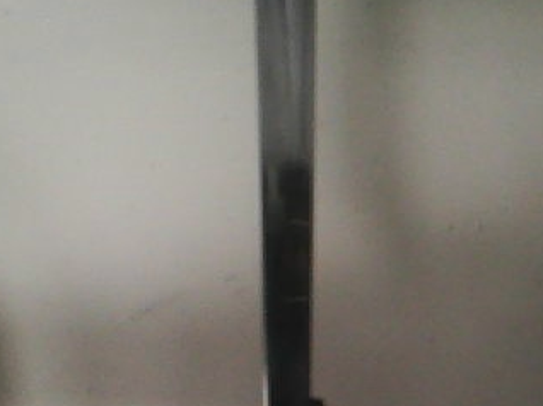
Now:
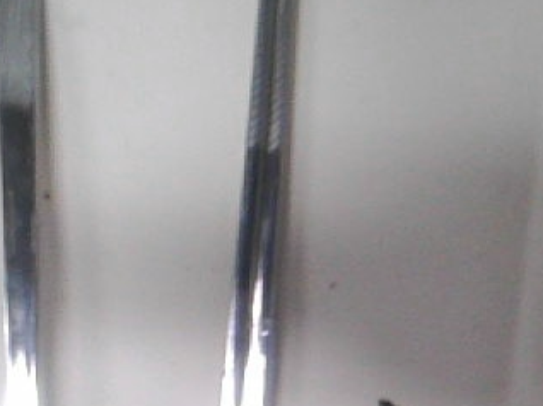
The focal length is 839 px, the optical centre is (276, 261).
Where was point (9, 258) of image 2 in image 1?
[263, 222]
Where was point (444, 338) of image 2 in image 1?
out of view
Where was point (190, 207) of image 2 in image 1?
[474, 162]
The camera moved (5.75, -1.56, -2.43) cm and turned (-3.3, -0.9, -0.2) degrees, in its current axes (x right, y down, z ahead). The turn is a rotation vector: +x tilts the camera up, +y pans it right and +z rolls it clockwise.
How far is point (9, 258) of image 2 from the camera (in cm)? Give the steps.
Same point in image 1: (263, 222)
Lens distortion: small
With the camera's turn undone = (263, 222) rotated by (3.3, 0.9, 0.2) degrees = (276, 173)
Parallax in x = 276 - 9 = 267 px
Pixels from centre = 276 - 276 = 0 px
Depth = (focal length * move right - pixels from centre * move ahead) / parallax = (839 * 5.75 - 0 * (-2.43)) / 267 = (4824.25 - 0) / 267 = 4824.25 / 267 = 18.1 cm
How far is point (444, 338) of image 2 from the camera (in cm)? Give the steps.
Same point in image 1: out of view, so can't triangulate
Depth: about 18.1 cm
